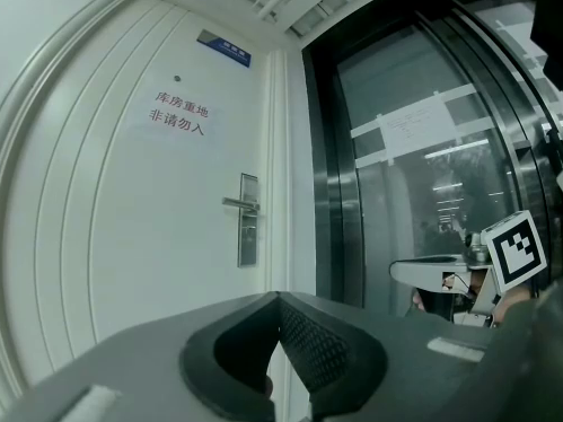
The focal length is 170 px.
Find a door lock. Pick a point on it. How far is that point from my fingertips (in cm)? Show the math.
Where the fingertips would meet: pixel (291, 287), depth ≈ 11.0 cm
Door lock: pixel (247, 221), depth ≈ 57.9 cm
Forward = object depth - fingertip depth = 57.9 - 11.0 = 46.9 cm
Right of the fingertips ≈ -12.1 cm
Down from the fingertips ≈ -0.9 cm
Straight-line distance = √(forward² + right² + down²) = √(46.9² + (-12.1)² + (-0.9)²) = 48.4 cm
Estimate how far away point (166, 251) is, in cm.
40.5
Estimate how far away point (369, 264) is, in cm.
66.9
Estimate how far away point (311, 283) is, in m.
0.697
